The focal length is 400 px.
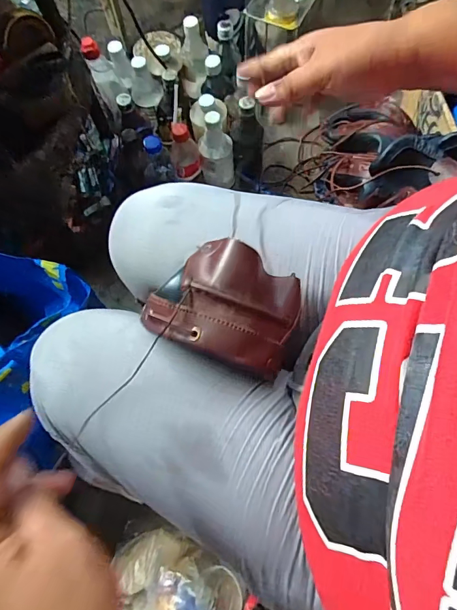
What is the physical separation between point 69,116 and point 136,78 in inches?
11.16

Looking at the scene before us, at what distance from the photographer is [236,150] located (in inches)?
31.97

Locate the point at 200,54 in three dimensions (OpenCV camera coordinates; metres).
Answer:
(-0.059, -0.533, 0.852)

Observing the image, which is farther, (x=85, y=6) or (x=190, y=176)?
(x=85, y=6)

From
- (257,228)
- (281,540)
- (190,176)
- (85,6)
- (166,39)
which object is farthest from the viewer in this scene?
(85,6)

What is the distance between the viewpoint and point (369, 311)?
213 mm

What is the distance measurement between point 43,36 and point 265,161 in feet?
1.578

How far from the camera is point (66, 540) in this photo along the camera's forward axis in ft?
0.611

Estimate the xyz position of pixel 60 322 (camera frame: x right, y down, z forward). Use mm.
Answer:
(-152, 16, 362)

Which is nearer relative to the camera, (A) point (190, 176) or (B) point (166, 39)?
(A) point (190, 176)

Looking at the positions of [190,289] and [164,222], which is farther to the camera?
[164,222]

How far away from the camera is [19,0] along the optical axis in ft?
2.714

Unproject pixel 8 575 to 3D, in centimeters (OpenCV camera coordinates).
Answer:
(-9.1, 11.1, 16.5)

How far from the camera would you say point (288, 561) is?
274mm

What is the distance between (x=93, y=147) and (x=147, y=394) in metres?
0.710

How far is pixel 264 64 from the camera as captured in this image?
0.376 m

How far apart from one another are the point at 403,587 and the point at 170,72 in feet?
2.733

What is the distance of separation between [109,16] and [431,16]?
0.923m

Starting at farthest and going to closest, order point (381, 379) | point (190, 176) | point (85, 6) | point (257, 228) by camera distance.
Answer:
point (85, 6), point (190, 176), point (257, 228), point (381, 379)

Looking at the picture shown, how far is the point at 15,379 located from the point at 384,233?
0.400m

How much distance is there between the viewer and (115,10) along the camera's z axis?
94.1 centimetres

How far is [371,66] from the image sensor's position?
31.9cm

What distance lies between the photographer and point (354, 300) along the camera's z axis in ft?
0.744
